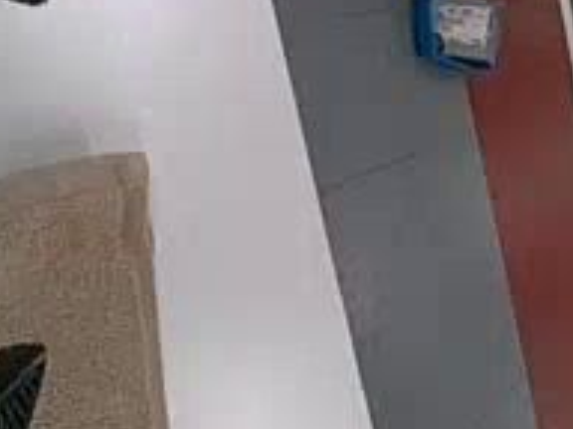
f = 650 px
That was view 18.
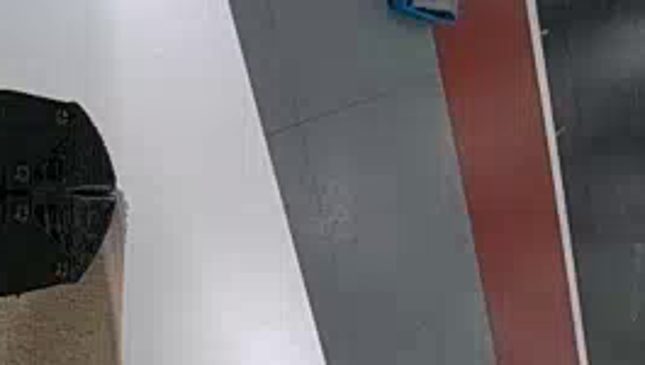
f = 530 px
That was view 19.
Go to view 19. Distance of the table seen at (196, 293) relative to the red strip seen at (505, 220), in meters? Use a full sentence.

Between the red strip seen at (505, 220) and the table seen at (196, 293), the distance is 2.21 metres.

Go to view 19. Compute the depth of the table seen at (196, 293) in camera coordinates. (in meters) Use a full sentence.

The photo places the table seen at (196, 293) at a depth of 0.35 metres.

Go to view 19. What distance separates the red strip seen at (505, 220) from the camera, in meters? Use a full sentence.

Relative to the camera, the red strip seen at (505, 220) sits at a depth of 2.37 metres.

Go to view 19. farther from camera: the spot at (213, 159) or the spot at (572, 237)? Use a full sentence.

Looking at the spot at (213, 159) and the spot at (572, 237), the one further back is the spot at (572, 237).

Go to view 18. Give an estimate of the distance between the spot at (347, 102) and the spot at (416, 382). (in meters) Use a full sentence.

The segment joining the spot at (347, 102) and the spot at (416, 382) has a length of 0.77 metres.

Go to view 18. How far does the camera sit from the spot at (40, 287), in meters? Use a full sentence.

Looking through the camera, the spot at (40, 287) is about 0.28 metres away.

